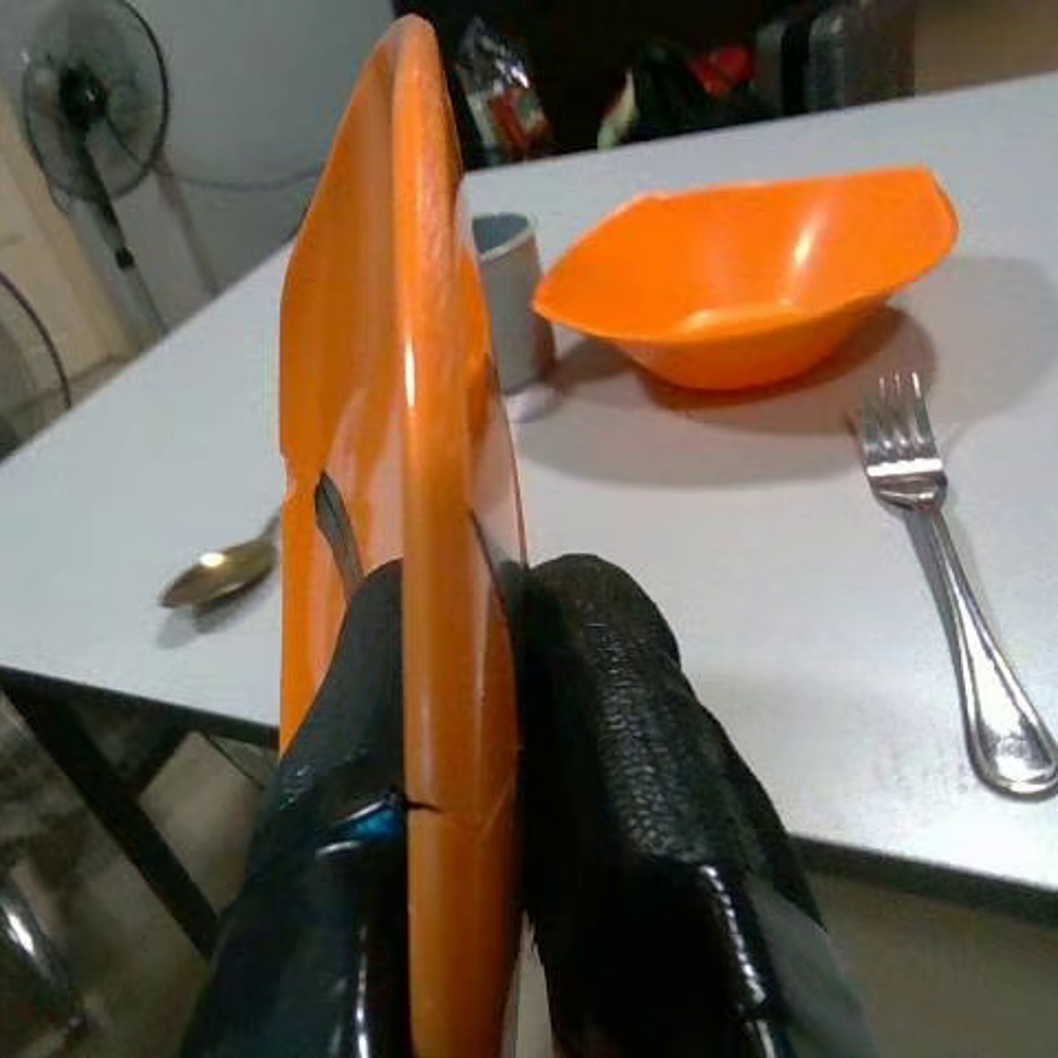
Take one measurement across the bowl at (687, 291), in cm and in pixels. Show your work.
Real span ≈ 16.3 cm
Opposite edges: (536, 308), (933, 265)
Apparent span = sqrt((933 - 536)^2 + (308 - 265)^2) = 399 px
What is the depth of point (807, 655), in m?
0.274
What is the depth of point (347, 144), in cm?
14.7
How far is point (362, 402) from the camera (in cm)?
16.6
